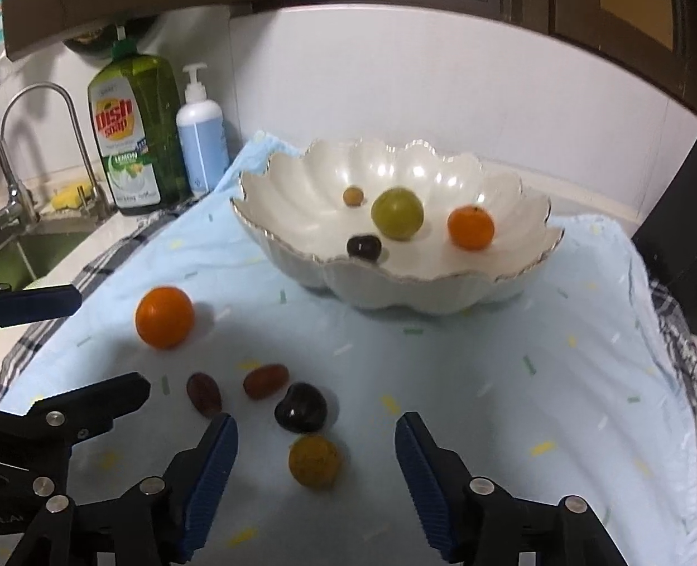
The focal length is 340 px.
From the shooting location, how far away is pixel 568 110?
0.331 metres

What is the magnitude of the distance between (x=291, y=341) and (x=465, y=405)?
0.122 metres

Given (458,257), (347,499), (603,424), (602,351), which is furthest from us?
(458,257)

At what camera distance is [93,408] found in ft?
0.301

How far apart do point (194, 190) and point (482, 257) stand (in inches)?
14.47

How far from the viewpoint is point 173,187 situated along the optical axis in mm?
404

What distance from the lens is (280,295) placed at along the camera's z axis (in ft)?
0.874

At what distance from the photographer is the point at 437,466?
0.082 meters

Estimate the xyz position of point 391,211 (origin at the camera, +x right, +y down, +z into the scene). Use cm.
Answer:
(3.9, -6.5, 30.5)

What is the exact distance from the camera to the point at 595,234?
0.350 m

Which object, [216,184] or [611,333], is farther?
[216,184]

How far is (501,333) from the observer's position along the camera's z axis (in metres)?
0.241

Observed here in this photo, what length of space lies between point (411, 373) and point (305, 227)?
0.190 metres

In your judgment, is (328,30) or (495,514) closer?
(495,514)

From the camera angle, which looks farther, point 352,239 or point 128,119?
point 128,119

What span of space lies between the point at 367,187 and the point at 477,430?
299 mm

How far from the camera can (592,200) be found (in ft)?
1.260

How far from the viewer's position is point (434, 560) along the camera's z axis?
0.393 ft

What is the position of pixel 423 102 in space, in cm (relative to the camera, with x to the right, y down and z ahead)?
(9.5, -22.4, 37.6)

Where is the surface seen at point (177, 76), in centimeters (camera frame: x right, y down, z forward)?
(-22.8, -30.3, 38.0)

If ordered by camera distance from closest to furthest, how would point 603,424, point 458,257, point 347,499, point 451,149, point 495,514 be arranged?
point 495,514 < point 347,499 < point 603,424 < point 458,257 < point 451,149

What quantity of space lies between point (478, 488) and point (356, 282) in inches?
5.64

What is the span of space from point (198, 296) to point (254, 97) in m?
0.296
